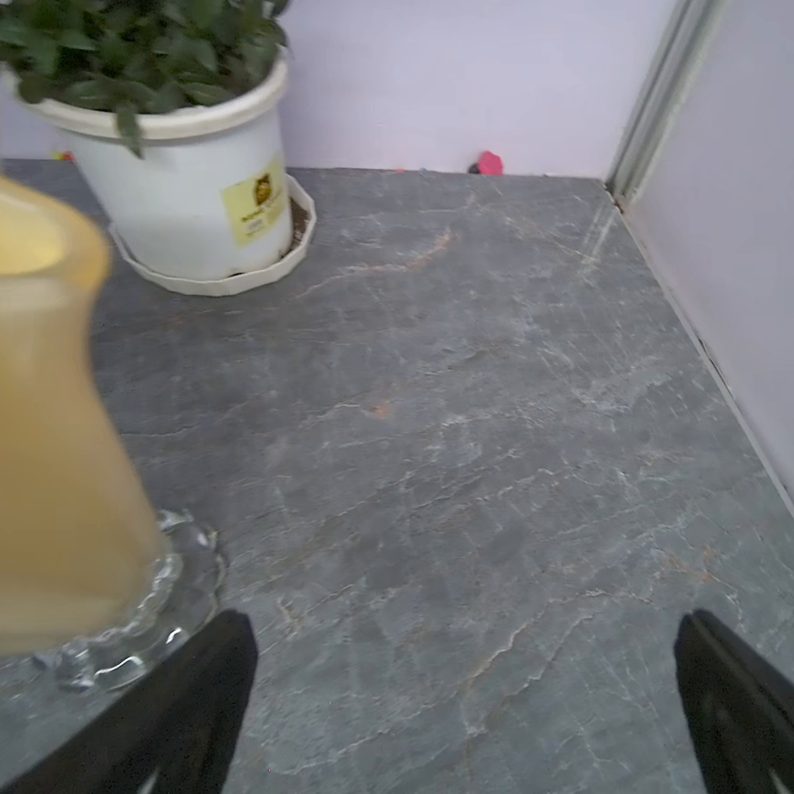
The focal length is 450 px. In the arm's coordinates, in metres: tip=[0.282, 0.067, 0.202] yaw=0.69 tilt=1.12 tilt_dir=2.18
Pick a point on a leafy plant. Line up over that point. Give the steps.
Leafy plant: at (128, 59)
Going straight down, the gripper lands at: (408, 705)
Gap right in the image ≈ -0.191 m
Gap up in the image ≈ 0.273 m
Image right, in the arm's axes = (cos(yaw), sin(yaw)) = (cos(0.69), sin(0.69)) = (0.771, 0.637)
Image up, in the arm's axes = (-sin(yaw), cos(yaw)) = (-0.637, 0.771)
Move = gap right · image right + gap up · image up = -0.191 · (0.771, 0.637) + 0.273 · (-0.637, 0.771) = (-0.321, 0.089) m
New position = tip + move = (0.282, 0.067) + (-0.321, 0.089) = (-0.039, 0.156) m
Length of the move = √((-0.321)² + 0.089²) = 0.333 m
Lined up before moving (within 0.02 m)? 0.333 ≥ 0.02, so no
